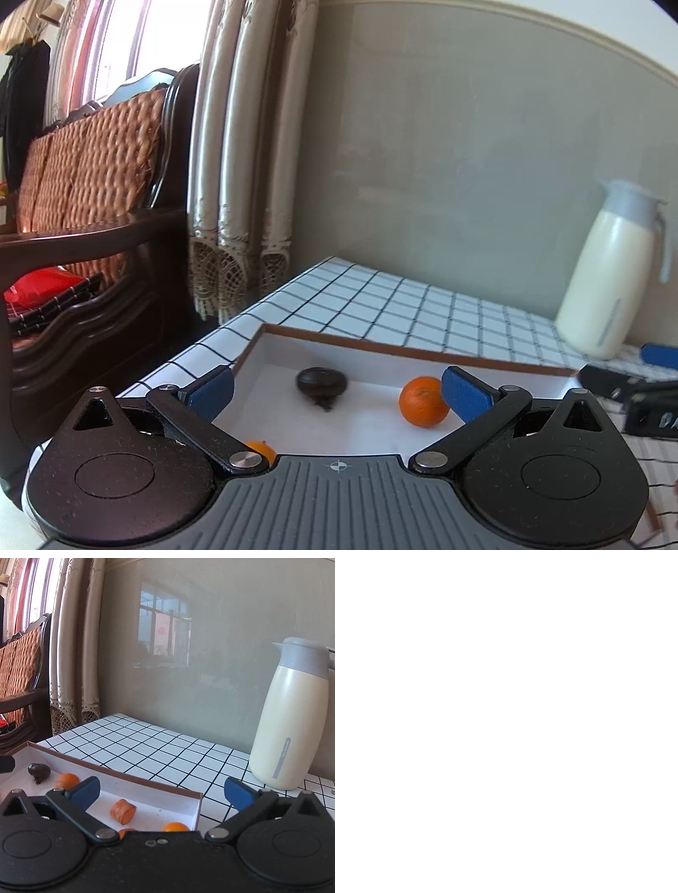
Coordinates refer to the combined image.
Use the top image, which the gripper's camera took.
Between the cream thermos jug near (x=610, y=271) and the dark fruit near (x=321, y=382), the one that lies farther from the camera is the cream thermos jug.
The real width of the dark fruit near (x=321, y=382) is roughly 3.8 cm.
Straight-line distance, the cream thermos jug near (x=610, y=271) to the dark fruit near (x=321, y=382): 42.9 cm.
